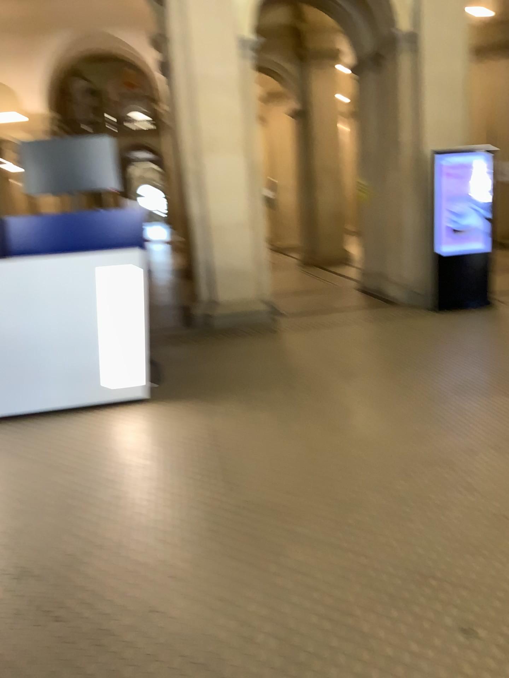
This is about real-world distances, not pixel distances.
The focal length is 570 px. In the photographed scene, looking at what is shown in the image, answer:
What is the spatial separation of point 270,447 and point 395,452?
2.33 feet

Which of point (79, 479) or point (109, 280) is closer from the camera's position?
point (79, 479)

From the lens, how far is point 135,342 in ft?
14.0

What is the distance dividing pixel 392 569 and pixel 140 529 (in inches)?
44.4

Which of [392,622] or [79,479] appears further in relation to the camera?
[79,479]

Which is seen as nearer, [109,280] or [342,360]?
[109,280]

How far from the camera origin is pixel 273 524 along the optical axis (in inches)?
100

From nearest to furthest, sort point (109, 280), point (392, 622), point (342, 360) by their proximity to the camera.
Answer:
point (392, 622) < point (109, 280) < point (342, 360)

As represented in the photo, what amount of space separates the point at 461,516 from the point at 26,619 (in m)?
1.80

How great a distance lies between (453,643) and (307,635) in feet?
1.52

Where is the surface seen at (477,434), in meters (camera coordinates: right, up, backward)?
(1.28, -0.56, -3.28)

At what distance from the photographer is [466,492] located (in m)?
2.67

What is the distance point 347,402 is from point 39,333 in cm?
225

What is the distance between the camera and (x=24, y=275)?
13.1ft

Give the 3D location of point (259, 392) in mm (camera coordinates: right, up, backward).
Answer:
(32, -417, -4305)

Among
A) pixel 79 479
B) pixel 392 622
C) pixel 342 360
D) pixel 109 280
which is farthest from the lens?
pixel 342 360

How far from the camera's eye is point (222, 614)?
2.02 meters

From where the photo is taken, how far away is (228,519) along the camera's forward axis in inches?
103

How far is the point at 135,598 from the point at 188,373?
284cm

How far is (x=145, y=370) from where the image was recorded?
14.3 ft

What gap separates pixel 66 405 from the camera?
426 cm

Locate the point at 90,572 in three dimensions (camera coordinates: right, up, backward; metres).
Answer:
(-0.67, -0.96, -2.31)

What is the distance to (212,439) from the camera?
3.51m
